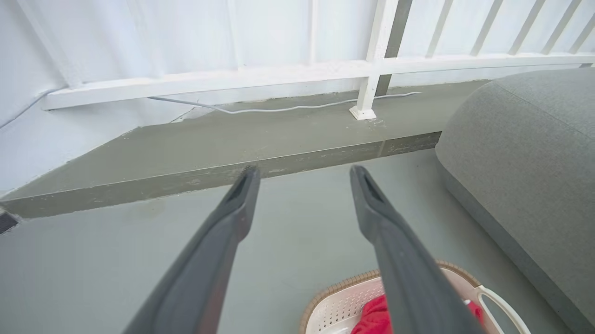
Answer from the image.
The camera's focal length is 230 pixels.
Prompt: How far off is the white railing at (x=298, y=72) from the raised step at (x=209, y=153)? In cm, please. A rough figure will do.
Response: 33

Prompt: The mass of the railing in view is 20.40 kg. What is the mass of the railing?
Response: 20.40 kg

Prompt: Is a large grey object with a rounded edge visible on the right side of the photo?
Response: Yes, it is.

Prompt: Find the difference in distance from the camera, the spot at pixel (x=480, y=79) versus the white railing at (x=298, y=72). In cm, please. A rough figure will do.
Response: 44

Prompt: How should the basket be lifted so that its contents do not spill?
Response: By its handle, kept level.

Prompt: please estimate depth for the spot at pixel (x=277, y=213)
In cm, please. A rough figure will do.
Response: 58

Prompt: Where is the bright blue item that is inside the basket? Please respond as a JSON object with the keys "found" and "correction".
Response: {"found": false, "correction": "The brightly coloured item inside the basket is red, not blue."}

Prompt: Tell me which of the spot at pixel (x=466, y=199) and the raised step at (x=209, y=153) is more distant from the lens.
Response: raised step at (x=209, y=153)

